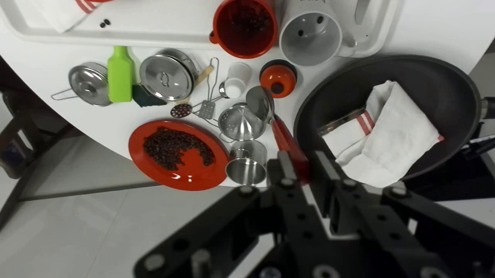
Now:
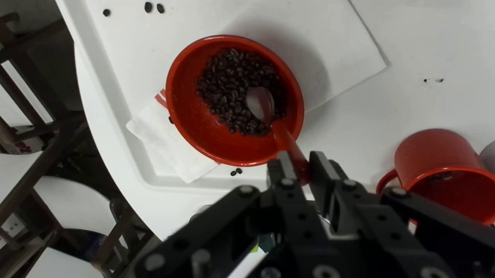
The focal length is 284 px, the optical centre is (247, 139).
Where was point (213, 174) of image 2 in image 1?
[84, 26]
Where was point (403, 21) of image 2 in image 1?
out of view
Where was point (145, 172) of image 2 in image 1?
[14, 20]
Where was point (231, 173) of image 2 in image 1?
[100, 25]
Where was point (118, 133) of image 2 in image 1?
out of view
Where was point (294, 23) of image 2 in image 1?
out of view
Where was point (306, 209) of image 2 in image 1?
on the gripper
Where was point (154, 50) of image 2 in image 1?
out of view
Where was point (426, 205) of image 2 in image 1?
on the gripper
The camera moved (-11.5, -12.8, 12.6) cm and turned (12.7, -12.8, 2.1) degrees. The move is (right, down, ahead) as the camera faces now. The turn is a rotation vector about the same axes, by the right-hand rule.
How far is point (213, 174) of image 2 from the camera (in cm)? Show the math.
Match in image 1: (84, 26)
Lens distortion: small
Corrected for the turn = (84, 26) rotated by (-12.7, 12.8, -2.1) degrees = (164, 105)
Parallax in y = 105 - 174 = -69 px
Pixels from centre = 105 - 139 = -34 px
Depth = (focal length · move down - pixels from centre · move ahead) / parallax = (284 · (-12.8) - (-34) · 12.6) / (-69) = (-3635.2 - (-428.4)) / (-69) = -3206.8 / (-69) = 46.5 cm
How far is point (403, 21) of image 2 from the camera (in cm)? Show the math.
Match in image 1: out of view, so can't triangulate
Estimated depth ≈ 27.8 cm
